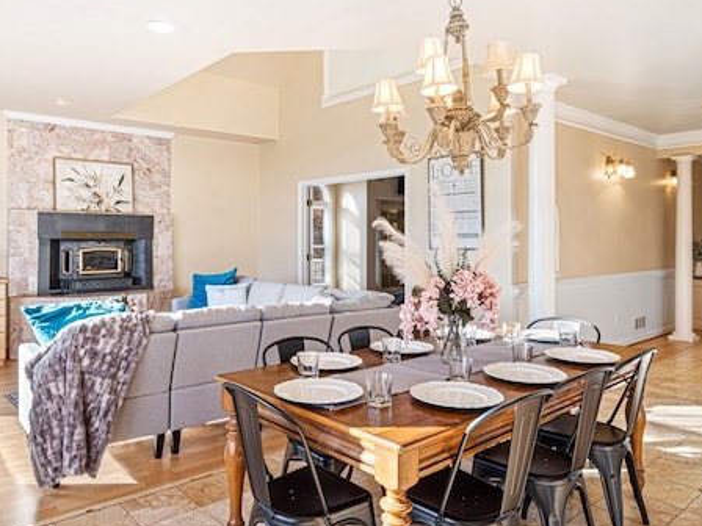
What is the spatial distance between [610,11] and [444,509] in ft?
9.82

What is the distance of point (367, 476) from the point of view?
317 centimetres

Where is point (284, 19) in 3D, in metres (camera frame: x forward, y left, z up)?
(3.27, 0.41, 1.50)

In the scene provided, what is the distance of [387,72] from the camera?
6.09 metres

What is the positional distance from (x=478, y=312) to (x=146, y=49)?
3.03 meters

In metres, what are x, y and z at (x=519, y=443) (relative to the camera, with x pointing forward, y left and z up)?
(1.84, -0.54, -0.59)

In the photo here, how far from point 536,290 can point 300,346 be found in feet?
8.02

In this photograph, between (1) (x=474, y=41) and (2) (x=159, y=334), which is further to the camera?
(1) (x=474, y=41)

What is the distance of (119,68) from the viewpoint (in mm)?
4253

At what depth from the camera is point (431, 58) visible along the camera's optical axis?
2.52 metres

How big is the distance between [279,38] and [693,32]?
2722mm

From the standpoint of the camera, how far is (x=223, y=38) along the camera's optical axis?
141 inches

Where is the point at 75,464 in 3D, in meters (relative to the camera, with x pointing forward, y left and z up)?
(2.88, 1.49, -1.09)

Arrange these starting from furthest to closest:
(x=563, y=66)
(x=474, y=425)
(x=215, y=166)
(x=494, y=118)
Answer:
(x=215, y=166)
(x=563, y=66)
(x=494, y=118)
(x=474, y=425)

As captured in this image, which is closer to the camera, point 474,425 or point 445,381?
point 474,425

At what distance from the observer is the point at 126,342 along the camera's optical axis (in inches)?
118

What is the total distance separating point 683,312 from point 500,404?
6.64 metres

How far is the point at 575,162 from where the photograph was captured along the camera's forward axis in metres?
5.91

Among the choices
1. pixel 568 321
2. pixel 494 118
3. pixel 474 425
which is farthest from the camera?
pixel 568 321

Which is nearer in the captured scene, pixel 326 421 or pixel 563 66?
pixel 326 421

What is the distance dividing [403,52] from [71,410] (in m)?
4.85

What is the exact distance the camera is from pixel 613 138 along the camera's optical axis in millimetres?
6554

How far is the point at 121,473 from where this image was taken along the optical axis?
3.08m
